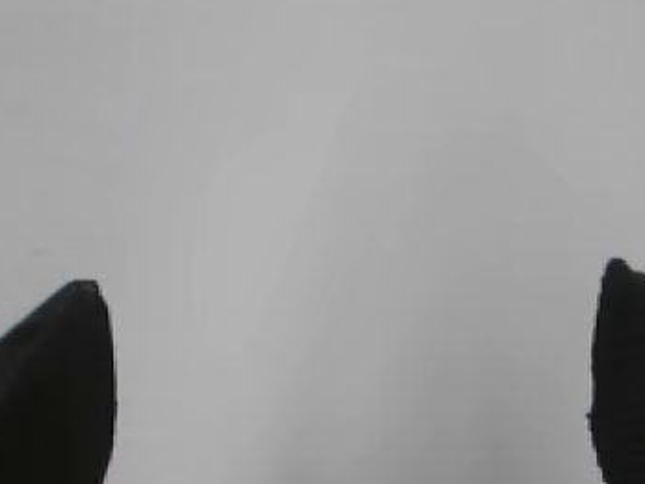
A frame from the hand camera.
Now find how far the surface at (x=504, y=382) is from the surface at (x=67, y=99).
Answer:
24 cm
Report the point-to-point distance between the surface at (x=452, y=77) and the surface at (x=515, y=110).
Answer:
4 cm
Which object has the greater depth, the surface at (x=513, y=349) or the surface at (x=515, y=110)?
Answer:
the surface at (x=515, y=110)
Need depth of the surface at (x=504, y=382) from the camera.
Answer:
37 cm
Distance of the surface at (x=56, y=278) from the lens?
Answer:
38 cm
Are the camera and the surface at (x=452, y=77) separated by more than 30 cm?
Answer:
yes
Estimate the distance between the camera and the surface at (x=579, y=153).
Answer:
43 cm
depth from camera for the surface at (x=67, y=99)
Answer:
43 cm
